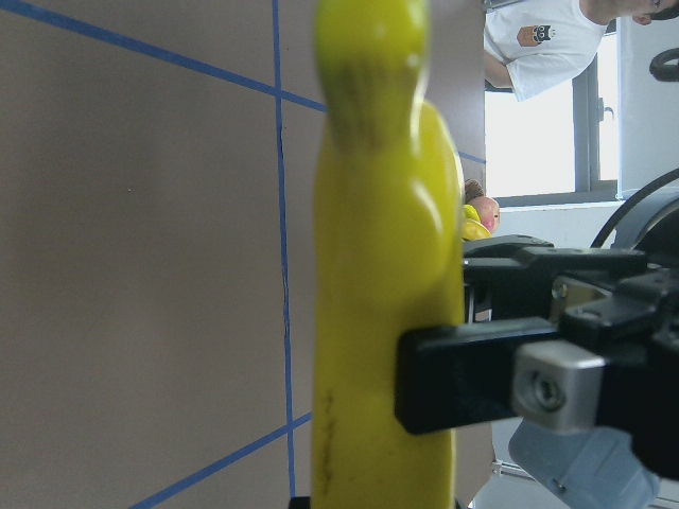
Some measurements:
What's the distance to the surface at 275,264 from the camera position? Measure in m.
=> Its depth is about 0.569 m.
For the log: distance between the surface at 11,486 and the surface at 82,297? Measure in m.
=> They're about 0.137 m apart.
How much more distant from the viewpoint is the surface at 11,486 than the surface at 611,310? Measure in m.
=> 0.215 m farther.
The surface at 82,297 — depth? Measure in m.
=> Roughly 0.380 m from the viewpoint.
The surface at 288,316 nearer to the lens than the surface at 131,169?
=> No
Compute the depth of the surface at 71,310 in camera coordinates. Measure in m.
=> It's roughly 0.373 m from the lens.
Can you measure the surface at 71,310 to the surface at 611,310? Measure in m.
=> Roughly 0.370 m.
